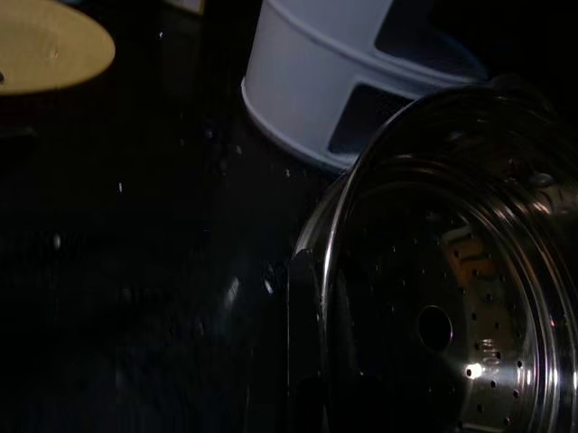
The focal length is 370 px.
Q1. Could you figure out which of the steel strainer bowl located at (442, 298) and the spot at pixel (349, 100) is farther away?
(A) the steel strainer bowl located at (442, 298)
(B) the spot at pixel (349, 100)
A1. B

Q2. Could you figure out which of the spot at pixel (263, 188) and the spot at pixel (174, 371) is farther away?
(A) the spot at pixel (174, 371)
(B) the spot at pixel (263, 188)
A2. B

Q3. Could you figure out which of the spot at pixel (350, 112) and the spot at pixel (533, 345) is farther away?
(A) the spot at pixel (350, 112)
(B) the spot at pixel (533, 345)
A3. A

